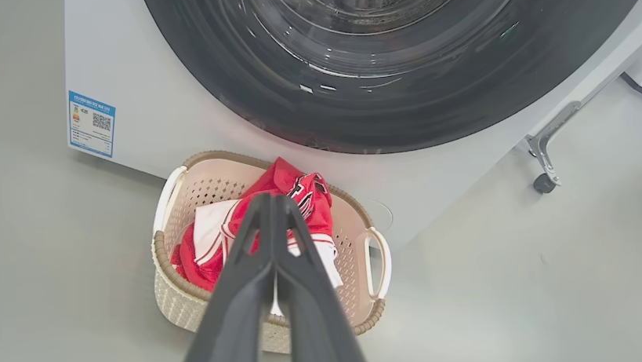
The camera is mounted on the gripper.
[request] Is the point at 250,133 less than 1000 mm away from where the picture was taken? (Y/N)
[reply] Y
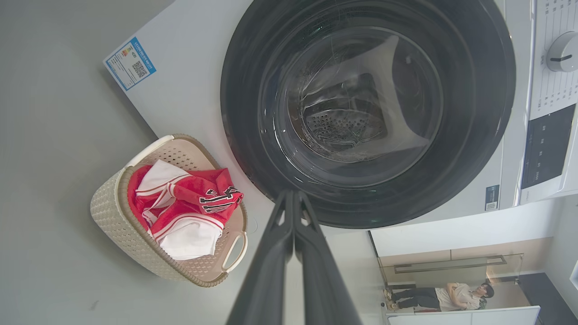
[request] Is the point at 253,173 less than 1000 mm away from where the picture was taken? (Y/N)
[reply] Y
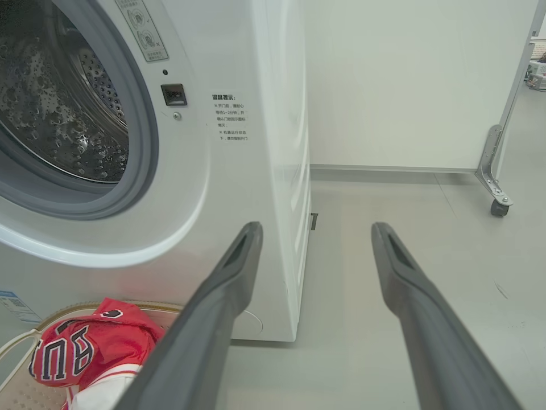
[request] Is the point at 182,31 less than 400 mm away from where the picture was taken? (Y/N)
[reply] Y
